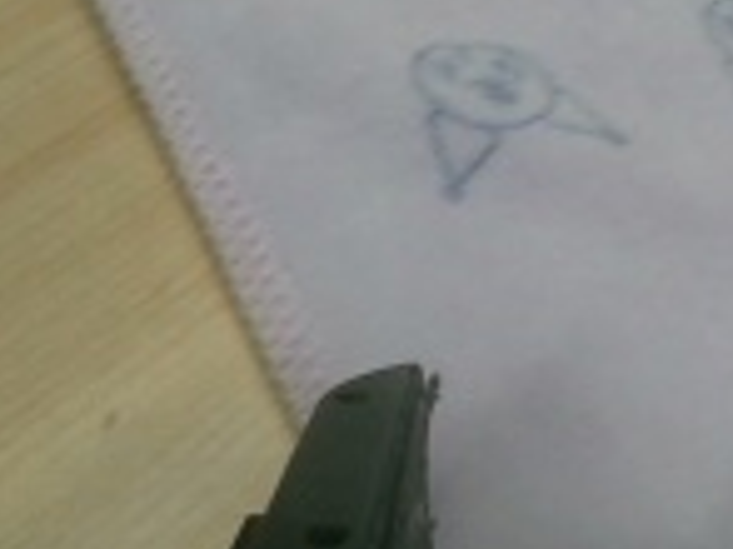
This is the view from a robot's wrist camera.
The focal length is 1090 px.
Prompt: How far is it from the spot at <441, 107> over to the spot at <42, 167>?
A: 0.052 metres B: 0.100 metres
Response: A: 0.052 metres

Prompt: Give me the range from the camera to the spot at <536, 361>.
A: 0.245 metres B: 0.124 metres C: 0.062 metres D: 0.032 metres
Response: B: 0.124 metres

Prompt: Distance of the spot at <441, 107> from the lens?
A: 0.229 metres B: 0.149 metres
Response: B: 0.149 metres

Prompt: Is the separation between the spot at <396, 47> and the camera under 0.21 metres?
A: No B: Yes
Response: B: Yes

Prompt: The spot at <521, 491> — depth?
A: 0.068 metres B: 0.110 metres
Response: B: 0.110 metres

